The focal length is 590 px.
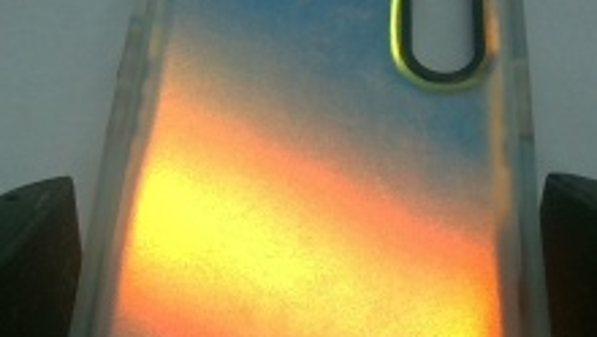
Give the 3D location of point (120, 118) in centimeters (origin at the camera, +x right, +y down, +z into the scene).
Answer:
(-2.9, -0.8, 9.7)

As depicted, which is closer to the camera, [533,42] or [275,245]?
[275,245]

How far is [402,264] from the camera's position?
0.087m

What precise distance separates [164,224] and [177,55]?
3.0cm

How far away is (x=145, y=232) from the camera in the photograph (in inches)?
3.49

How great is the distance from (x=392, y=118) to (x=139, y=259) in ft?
0.150

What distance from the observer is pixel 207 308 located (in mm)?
84

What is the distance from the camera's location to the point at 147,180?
92 mm

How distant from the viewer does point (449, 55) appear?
4.10 inches

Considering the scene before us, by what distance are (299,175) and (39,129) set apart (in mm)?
55

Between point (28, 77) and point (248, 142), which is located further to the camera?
point (28, 77)

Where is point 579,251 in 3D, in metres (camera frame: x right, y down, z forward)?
(0.038, 0.011, 0.080)

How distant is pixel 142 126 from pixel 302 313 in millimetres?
40

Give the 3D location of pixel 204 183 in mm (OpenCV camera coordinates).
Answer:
(-15, 2, 92)

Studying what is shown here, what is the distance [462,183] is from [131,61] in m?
0.059

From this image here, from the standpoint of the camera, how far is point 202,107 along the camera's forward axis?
0.097 meters

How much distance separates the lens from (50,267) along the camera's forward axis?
75 mm

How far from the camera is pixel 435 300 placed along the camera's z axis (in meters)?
0.085

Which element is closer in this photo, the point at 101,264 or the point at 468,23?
the point at 101,264

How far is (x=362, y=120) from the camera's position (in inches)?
3.81
